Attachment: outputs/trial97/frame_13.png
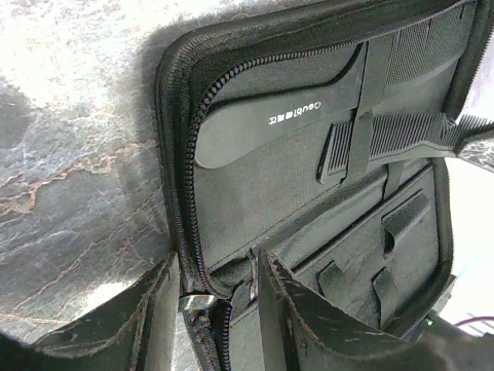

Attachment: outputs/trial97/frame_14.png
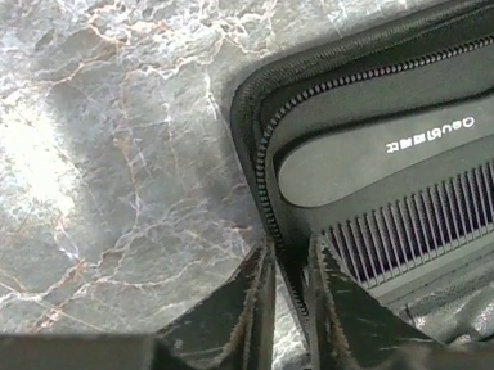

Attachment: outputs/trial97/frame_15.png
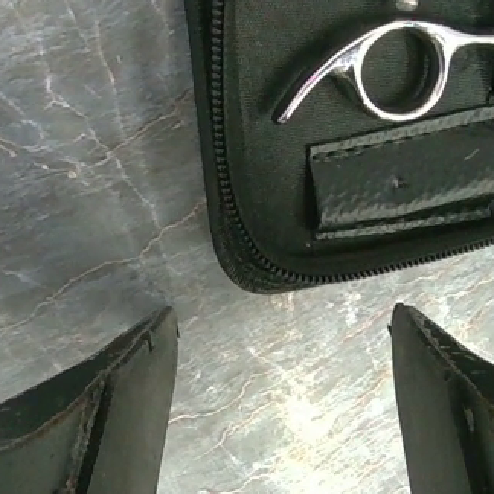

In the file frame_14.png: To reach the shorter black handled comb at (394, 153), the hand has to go right.
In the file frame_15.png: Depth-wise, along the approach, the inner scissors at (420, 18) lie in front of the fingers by 4.2 cm.
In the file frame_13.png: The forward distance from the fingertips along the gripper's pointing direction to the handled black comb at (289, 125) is 3.7 cm.
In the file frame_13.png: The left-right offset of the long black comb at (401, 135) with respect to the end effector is 9.8 cm right.
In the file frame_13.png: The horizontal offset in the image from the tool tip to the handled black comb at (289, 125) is 2.6 cm right.
